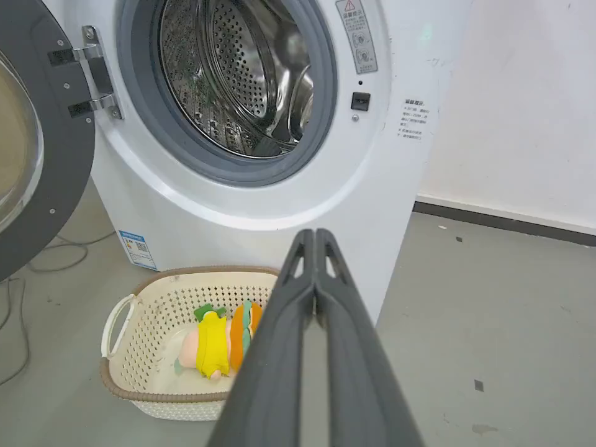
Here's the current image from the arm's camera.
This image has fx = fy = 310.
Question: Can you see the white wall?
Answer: Yes.

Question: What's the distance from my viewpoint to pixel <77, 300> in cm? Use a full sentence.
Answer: The distance from the camera to pixel <77, 300> is 72.6 cm.

